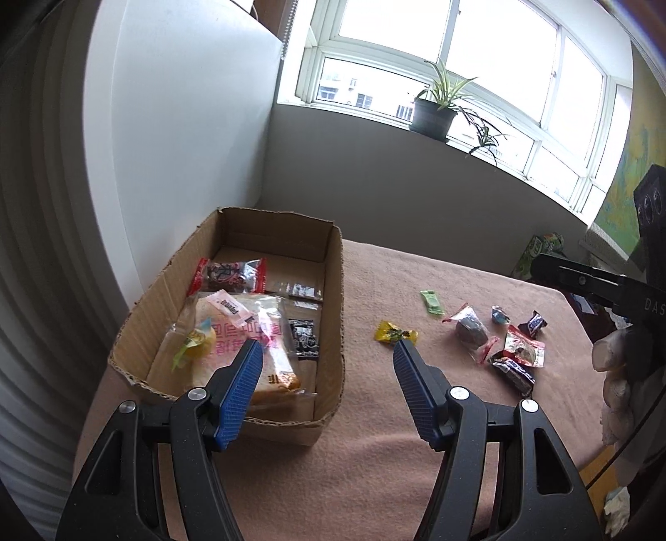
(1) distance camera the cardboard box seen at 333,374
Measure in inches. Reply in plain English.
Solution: The cardboard box seen at 333,374 appears at a camera distance of 7.0 in.
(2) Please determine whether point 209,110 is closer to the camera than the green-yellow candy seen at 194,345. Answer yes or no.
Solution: no
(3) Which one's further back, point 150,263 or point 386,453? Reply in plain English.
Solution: In terms of distance to the camera, between point 150,263 and point 386,453 the larger belongs to point 150,263.
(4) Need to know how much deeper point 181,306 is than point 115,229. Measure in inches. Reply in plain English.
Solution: The distance from the camera to point 181,306 minus the distance to point 115,229 comes out to 2.6 in.
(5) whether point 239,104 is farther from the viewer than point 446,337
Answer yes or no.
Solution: yes
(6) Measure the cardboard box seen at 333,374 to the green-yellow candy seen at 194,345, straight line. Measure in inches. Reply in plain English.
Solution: The actual distance between the cardboard box seen at 333,374 and the green-yellow candy seen at 194,345 is close to 4.0 in.
